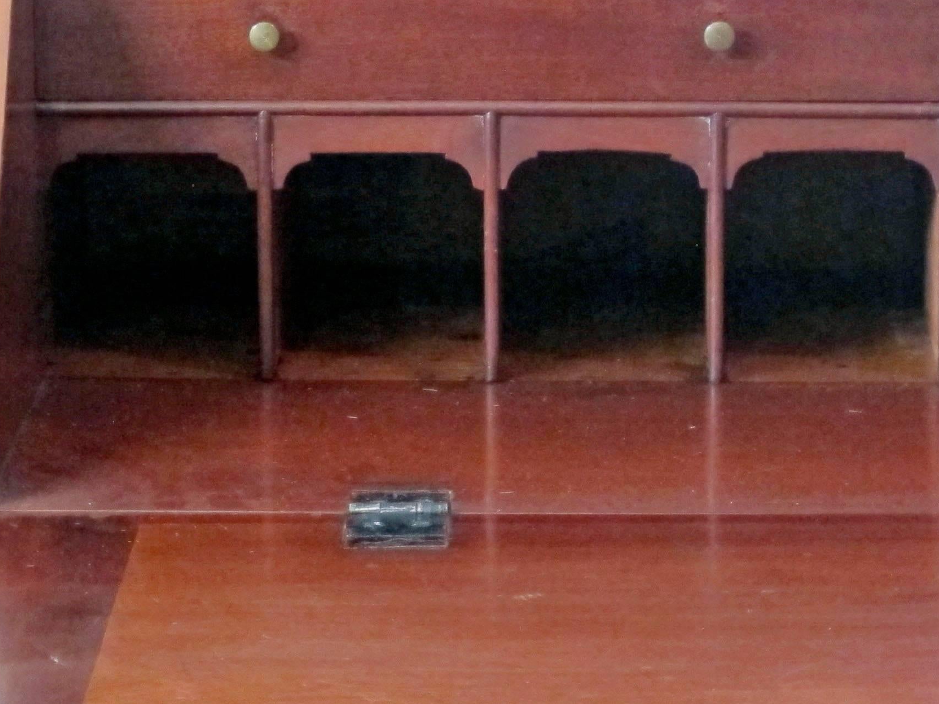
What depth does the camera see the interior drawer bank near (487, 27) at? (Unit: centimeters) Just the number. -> 152.5
